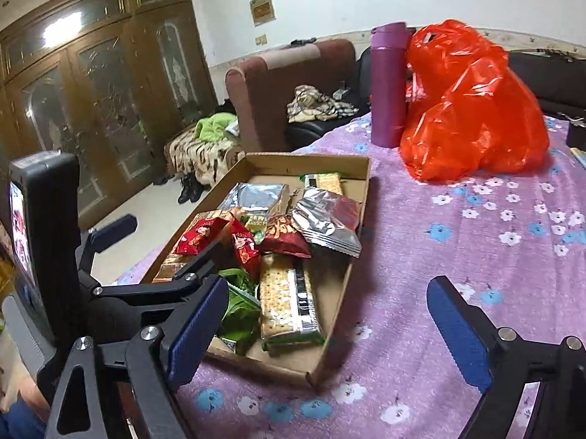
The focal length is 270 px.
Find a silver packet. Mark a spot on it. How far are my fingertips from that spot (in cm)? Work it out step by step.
Where the fingertips would meet: pixel (329, 276), depth ≈ 12.9 cm
Silver packet: pixel (332, 220), depth ≈ 23.7 cm
Forward = object depth - fingertip depth = 23.7 - 12.9 = 10.8 cm
Right of the fingertips ≈ 0.3 cm
Down from the fingertips ≈ -2.1 cm
Straight-line distance = √(forward² + right² + down²) = √(10.8² + 0.3² + (-2.1)²) = 11.0 cm
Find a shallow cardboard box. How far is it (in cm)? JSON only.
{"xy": [314, 159], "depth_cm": 39.5}
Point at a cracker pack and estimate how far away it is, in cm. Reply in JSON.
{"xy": [288, 303], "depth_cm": 21.2}
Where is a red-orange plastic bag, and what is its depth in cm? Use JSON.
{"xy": [470, 107], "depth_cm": 30.9}
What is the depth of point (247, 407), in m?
0.153
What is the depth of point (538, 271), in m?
0.203
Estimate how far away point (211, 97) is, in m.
3.043
